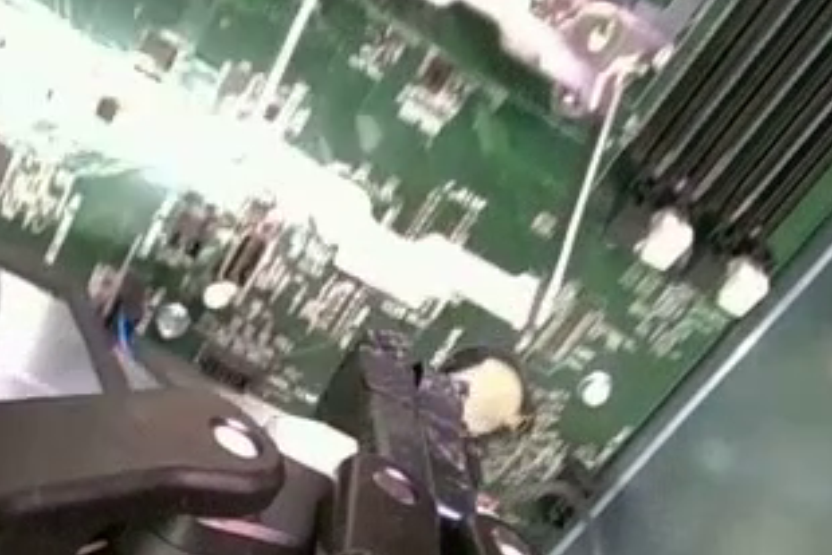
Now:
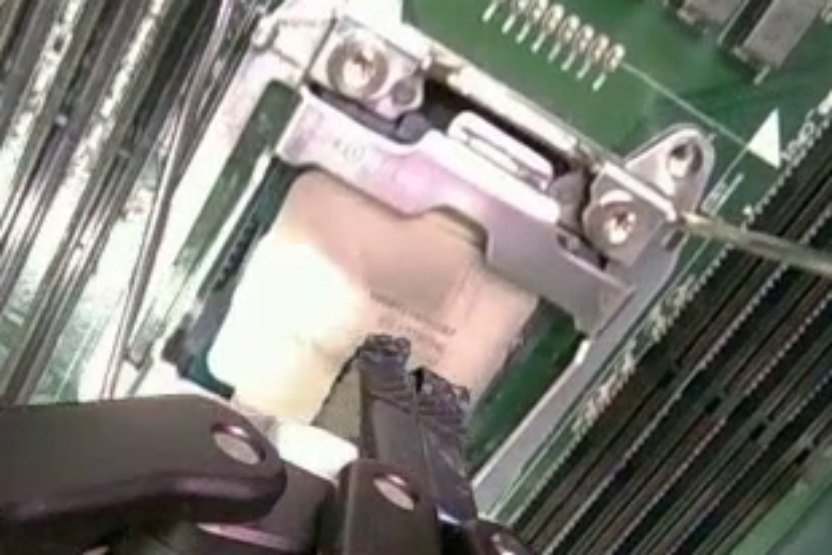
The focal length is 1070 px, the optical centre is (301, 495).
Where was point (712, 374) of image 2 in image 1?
out of view
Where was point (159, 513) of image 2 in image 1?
on the gripper
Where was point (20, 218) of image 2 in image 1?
out of view
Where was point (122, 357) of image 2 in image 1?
out of view
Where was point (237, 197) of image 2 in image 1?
out of view
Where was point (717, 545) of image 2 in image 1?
out of view
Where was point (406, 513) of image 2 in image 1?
on the gripper
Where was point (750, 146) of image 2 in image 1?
out of view
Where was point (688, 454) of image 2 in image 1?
out of view
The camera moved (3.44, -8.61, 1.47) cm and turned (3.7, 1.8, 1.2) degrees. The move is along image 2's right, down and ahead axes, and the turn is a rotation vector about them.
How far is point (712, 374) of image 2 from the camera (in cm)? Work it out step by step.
Same point in image 1: out of view, so can't triangulate
Estimated depth ≈ 17.9 cm
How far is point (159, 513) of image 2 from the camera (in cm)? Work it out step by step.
Same point in image 1: it moves with the camera, so can't triangulate
Estimated depth ≈ 10.2 cm
